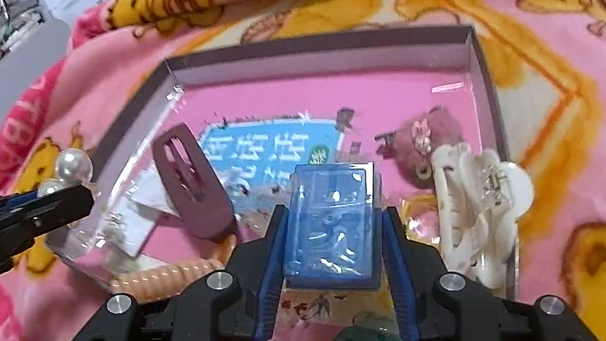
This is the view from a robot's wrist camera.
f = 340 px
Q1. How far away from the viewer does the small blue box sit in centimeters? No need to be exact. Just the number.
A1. 10

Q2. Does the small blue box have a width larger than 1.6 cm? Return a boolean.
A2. true

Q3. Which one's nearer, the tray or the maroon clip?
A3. maroon clip

